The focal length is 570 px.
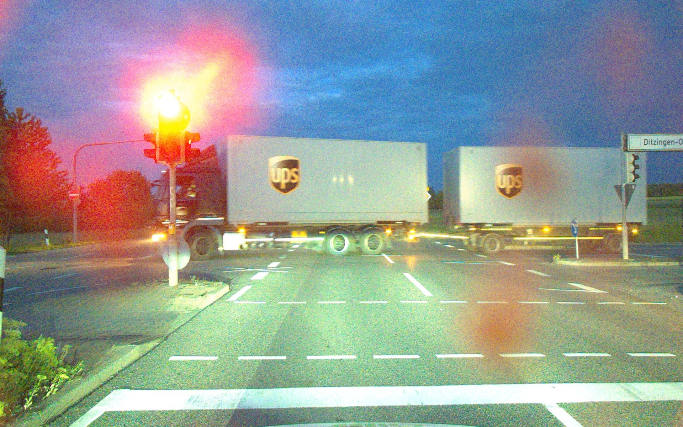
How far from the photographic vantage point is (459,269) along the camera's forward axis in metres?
15.6

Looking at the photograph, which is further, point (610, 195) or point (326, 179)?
point (610, 195)

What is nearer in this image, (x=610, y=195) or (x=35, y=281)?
(x=35, y=281)

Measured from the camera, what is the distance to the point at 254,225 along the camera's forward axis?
2020 centimetres

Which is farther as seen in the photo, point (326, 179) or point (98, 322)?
point (326, 179)

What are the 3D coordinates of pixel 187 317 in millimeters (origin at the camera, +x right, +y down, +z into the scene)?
(-2290, 1471, 8250)

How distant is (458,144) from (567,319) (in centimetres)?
1394

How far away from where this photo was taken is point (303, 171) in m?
20.0

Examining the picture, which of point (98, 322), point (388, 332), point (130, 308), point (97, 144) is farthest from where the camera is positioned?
point (97, 144)

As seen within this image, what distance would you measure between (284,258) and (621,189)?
11.0m

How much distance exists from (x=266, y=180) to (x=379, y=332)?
1291cm

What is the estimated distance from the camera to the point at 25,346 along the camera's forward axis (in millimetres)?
4368

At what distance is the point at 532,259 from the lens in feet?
63.6

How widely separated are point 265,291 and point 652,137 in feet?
44.0

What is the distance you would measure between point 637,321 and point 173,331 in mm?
6519

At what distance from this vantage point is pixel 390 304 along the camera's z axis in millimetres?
9671

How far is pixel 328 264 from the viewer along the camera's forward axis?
17.1 m

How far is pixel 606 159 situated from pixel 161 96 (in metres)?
17.9

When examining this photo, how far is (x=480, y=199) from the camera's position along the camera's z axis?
71.4 ft

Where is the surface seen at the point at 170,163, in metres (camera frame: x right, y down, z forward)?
(-3.22, -0.81, 10.51)

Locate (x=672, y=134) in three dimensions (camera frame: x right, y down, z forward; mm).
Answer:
(10107, -2231, 17860)

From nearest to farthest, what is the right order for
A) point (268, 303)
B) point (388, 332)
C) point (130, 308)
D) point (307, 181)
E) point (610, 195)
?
point (388, 332)
point (130, 308)
point (268, 303)
point (307, 181)
point (610, 195)

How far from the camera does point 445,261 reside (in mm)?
18478
